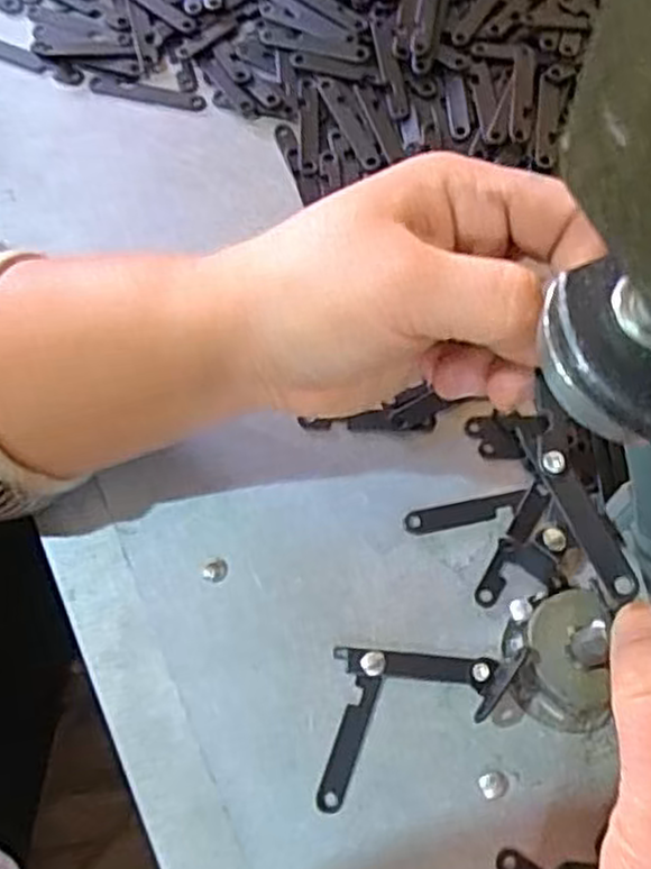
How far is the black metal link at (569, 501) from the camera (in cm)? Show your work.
Endpoints: (538, 421), (628, 601)
Real size ≈ 5.5 cm
Size in pixels = √((628 − 538)² + (601 − 421)²) = 201 px
Focal length ≈ 840 px
Depth = focal length × real size / size in pixels = 840 × 5.5 / 201 = 23.0 cm
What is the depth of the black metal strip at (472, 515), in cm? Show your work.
Endpoints: (403, 525), (519, 503)
Real size ≈ 4.4 cm
Size in pixels = √((519 − 403)² + (525 − 503)²) = 118 px
Depth = focal length × real size / size in pixels = 840 × 4.4 / 118 = 31.3 cm
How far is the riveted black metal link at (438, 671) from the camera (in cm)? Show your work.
Endpoints: (333, 653), (526, 653)
Real size ≈ 6.5 cm
Size in pixels = 526 − 333 = 193 px
Depth = focal length × real size / size in pixels = 840 × 6.5 / 193 = 28.3 cm
